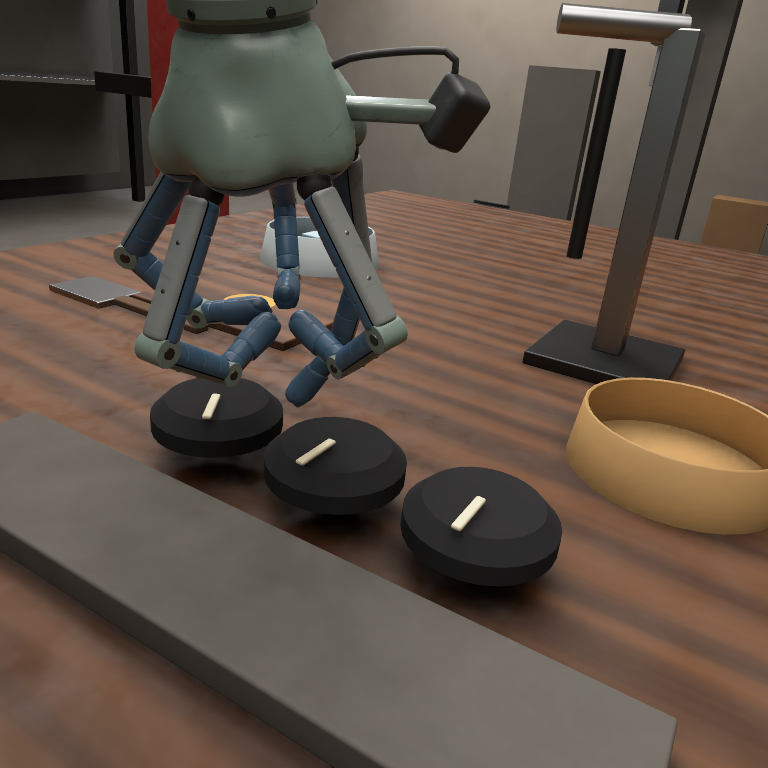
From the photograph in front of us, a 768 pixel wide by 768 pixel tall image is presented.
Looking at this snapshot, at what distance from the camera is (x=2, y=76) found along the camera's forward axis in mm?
4008

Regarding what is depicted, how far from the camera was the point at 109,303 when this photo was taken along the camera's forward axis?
74.0cm

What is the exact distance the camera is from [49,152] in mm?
5190

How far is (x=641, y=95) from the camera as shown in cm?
553.6

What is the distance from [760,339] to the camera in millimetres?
843

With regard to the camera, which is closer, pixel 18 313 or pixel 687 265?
pixel 18 313

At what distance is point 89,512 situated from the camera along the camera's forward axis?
1.222 feet

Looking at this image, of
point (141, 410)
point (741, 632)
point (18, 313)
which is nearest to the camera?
point (741, 632)

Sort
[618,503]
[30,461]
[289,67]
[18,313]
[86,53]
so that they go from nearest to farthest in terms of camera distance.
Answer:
[289,67], [30,461], [618,503], [18,313], [86,53]

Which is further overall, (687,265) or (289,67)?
(687,265)

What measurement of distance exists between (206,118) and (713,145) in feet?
20.007

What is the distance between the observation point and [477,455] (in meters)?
0.510

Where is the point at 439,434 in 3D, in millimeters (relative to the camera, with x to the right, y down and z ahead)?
(45, 41, 535)

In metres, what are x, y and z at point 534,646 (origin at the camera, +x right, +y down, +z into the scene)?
(0.077, 0.134, 0.337)

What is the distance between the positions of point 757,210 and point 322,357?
5.348 m

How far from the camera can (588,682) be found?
29.4 centimetres

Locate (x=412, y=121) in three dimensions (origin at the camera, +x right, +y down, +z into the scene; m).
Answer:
(0.012, -0.110, 0.277)

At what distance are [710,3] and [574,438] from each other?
402.7 centimetres

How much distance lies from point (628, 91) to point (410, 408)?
5.943 m

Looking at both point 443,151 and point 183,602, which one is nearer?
point 183,602

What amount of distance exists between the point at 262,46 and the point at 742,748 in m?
0.358

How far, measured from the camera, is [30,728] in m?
0.272

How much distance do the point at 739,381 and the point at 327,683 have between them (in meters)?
0.595
